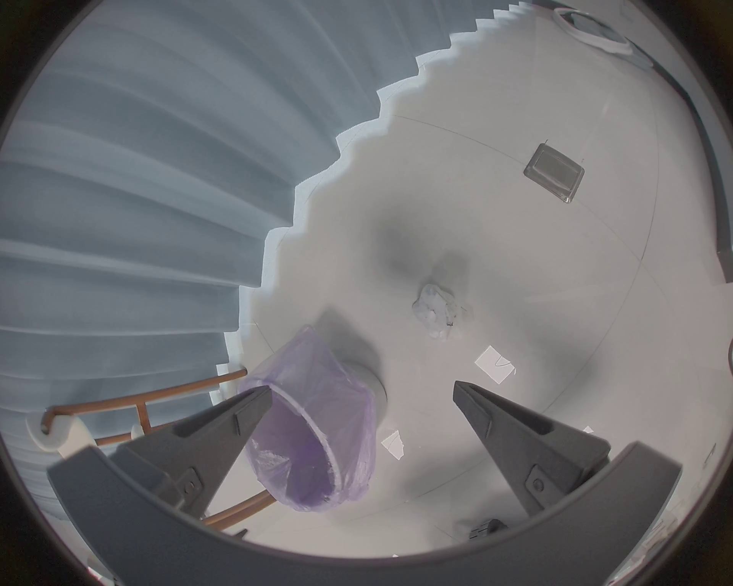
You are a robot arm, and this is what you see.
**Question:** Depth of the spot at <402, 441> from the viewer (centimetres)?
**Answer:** The camera is 38.1 cm from the spot at <402, 441>.

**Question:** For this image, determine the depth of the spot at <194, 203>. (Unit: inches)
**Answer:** Somewhere near 13.1 in.

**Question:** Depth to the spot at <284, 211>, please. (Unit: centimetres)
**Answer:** Somewhere near 47.6 cm.

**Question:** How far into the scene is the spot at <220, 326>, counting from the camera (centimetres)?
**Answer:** Maybe 54.1 cm.

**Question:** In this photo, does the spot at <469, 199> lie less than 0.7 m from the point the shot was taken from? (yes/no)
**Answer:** yes

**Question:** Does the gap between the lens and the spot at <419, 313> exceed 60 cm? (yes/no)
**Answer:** no

